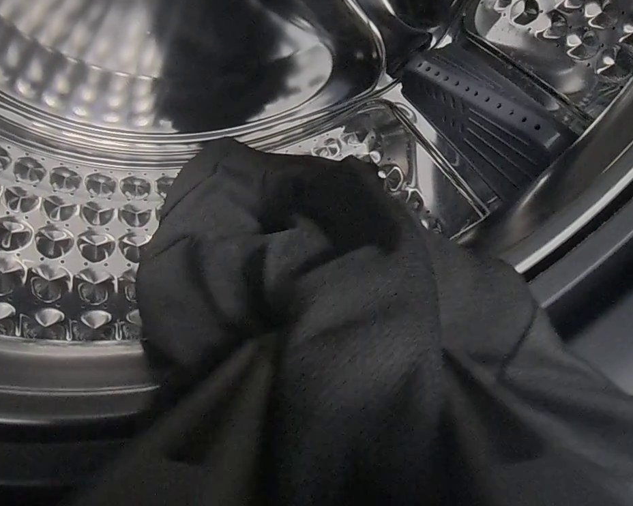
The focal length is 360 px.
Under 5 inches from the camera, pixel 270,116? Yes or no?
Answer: no
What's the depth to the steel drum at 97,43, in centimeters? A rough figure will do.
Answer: 20 centimeters
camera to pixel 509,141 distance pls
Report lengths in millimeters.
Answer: 200 millimeters
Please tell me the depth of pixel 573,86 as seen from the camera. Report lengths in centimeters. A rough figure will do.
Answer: 20 centimeters
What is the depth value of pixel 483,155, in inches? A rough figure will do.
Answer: 9 inches
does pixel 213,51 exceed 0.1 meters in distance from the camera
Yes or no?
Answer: yes
